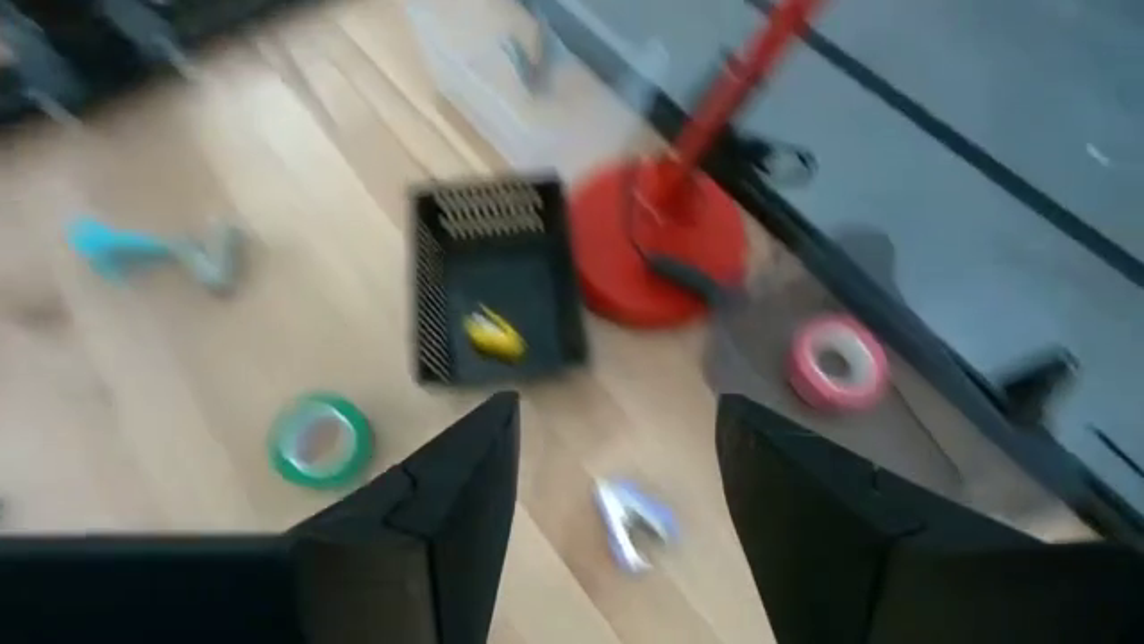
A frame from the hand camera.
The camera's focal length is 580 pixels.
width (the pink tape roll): 6.5 cm
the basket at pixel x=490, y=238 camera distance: 47.1 cm
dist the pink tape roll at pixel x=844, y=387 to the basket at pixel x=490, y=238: 28.5 cm
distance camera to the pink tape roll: 39.3 cm
